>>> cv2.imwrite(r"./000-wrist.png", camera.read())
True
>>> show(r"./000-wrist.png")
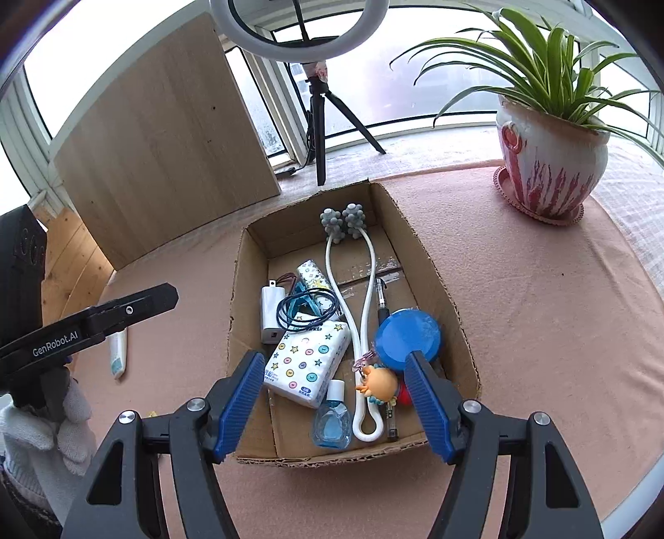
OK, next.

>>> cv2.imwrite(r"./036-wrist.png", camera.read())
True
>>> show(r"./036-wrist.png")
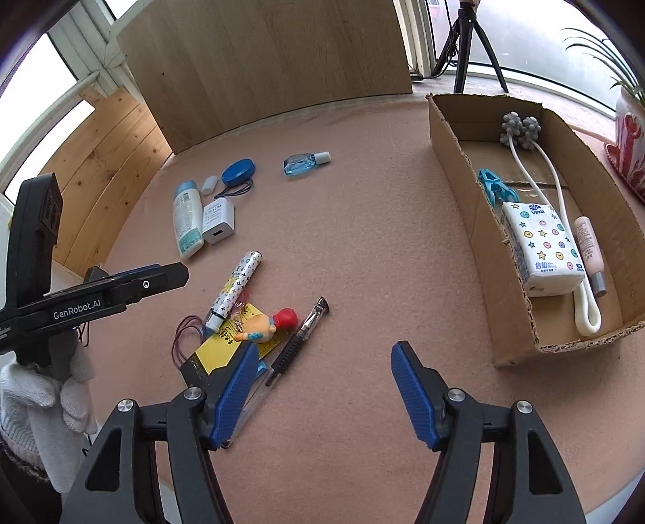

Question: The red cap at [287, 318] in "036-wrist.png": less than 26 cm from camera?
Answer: yes

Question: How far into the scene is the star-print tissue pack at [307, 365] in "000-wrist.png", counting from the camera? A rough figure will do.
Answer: 19 cm

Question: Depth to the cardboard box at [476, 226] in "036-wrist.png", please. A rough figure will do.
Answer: 15 cm

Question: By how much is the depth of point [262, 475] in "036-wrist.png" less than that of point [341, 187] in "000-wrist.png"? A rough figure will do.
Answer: 13 cm

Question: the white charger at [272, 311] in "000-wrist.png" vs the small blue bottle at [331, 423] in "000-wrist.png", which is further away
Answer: the white charger

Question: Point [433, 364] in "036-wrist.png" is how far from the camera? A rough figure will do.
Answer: 15 cm

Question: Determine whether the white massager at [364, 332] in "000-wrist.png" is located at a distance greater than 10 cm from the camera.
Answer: yes

